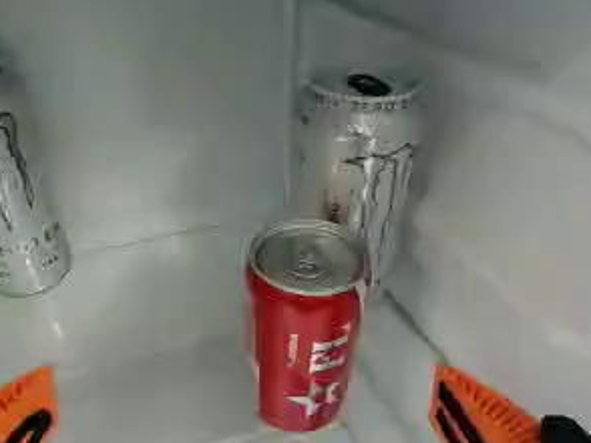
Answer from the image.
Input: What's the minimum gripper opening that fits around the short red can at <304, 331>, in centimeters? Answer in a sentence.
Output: The physical width of the short red can at <304, 331> comes out to 4.7 centimeters.
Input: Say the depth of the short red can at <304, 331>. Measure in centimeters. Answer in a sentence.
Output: The depth of the short red can at <304, 331> is 20.6 centimeters.
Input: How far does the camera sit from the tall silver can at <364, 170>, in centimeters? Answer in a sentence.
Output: The distance between the lens and the tall silver can at <364, 170> is 23.4 centimeters.
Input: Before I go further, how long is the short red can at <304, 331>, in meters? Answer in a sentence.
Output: A ruler laid along the short red can at <304, 331> would read about 0.108 meters.
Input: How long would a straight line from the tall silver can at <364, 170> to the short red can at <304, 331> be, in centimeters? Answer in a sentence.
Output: Measured in 3D, the distance from the tall silver can at <364, 170> to the short red can at <304, 331> is 8.7 centimeters.
